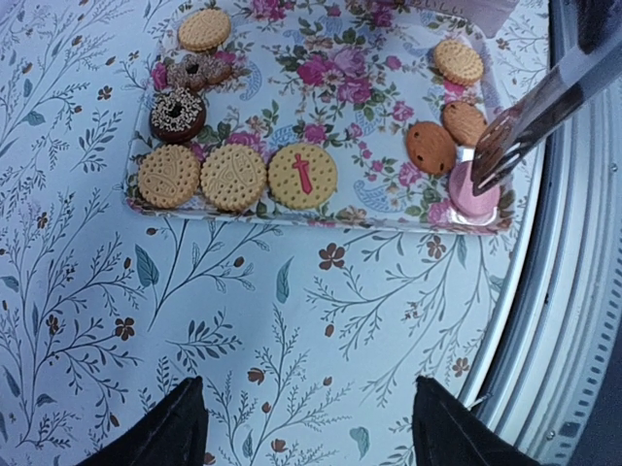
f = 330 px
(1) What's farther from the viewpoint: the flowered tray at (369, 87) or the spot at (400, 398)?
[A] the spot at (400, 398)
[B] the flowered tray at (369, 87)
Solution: [B]
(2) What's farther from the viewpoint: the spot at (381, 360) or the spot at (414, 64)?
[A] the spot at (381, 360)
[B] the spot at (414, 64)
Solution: [B]
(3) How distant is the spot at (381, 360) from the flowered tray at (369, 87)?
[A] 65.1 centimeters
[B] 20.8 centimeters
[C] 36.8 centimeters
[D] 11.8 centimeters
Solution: [B]
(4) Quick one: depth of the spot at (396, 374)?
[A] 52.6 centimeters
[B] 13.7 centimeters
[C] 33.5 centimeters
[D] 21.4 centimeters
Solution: [D]
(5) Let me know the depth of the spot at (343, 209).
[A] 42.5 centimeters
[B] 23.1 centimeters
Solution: [B]
